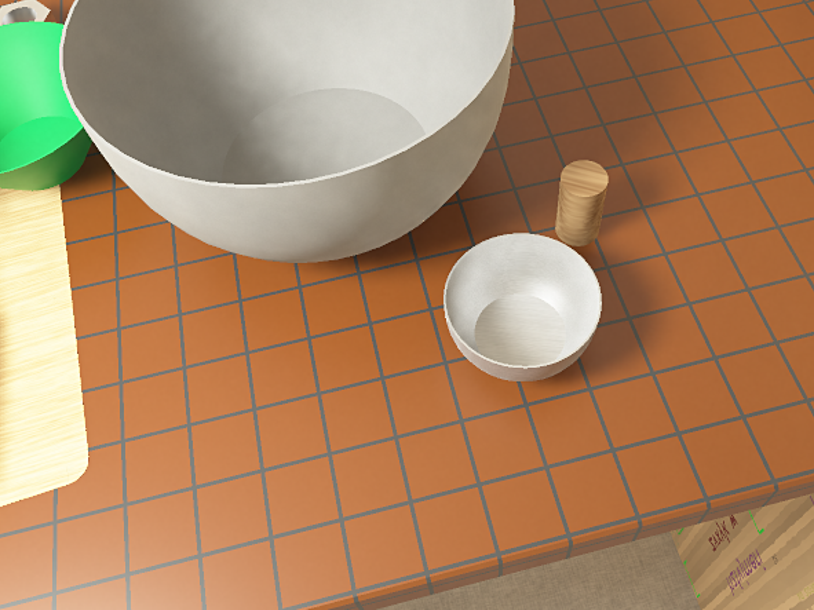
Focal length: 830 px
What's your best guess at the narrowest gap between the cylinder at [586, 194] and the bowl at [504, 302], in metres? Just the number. 0.028
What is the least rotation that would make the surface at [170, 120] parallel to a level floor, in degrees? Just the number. 55
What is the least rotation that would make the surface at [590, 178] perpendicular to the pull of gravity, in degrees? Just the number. 0
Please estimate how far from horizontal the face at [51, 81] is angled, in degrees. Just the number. 56
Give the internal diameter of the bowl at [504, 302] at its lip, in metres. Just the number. 0.078
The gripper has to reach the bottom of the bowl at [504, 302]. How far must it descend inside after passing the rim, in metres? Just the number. 0.037
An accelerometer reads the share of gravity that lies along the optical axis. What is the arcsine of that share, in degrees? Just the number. 59
